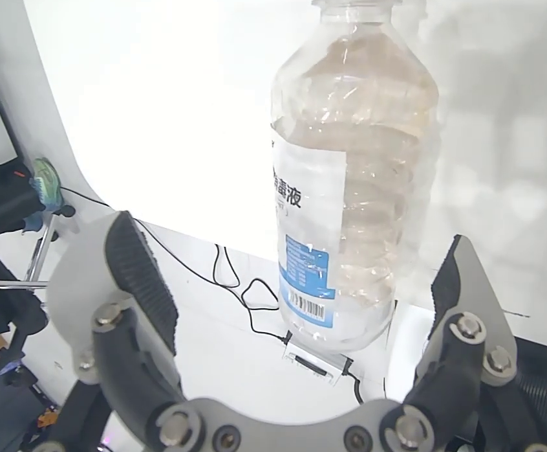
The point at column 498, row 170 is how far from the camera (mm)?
137mm
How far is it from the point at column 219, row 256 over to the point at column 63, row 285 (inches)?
45.7in
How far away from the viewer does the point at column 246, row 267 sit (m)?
1.201m
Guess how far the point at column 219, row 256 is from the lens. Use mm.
1235mm
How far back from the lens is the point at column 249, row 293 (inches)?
50.0in
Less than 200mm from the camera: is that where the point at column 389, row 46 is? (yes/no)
yes
